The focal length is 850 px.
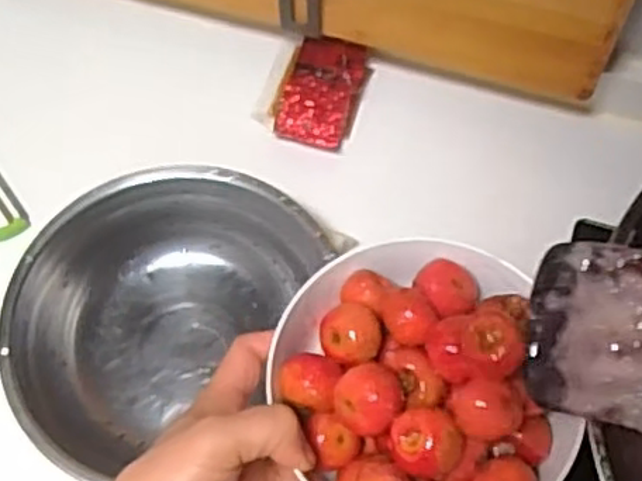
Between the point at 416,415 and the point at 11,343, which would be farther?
the point at 11,343

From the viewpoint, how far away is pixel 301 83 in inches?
23.85

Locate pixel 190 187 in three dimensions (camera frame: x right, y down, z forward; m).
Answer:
(-0.084, -0.034, 0.547)

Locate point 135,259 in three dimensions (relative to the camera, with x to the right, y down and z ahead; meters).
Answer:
(-0.123, 0.013, 0.559)

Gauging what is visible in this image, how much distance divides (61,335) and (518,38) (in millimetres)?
343

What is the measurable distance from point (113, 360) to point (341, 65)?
262 mm

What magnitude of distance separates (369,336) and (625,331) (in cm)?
11.1

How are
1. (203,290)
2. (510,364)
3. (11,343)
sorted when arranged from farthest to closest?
(203,290) > (11,343) > (510,364)

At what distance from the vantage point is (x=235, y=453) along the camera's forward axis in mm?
344

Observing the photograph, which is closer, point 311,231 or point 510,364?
point 510,364

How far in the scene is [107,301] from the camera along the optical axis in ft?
1.810

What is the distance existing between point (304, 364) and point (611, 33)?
292 millimetres

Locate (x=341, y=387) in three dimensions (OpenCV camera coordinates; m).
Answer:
(0.009, 0.064, 0.367)

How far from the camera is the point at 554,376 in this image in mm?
335

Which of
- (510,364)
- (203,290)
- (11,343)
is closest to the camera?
(510,364)

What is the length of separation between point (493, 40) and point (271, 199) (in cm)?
17.8

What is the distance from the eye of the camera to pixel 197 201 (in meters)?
0.552

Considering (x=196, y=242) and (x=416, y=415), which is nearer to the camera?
(x=416, y=415)

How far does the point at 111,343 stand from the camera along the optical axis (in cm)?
55.1

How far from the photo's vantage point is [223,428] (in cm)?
34.4

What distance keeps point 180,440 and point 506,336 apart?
138 mm

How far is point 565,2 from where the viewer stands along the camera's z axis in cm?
51.3

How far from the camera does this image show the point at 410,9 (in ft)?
1.830
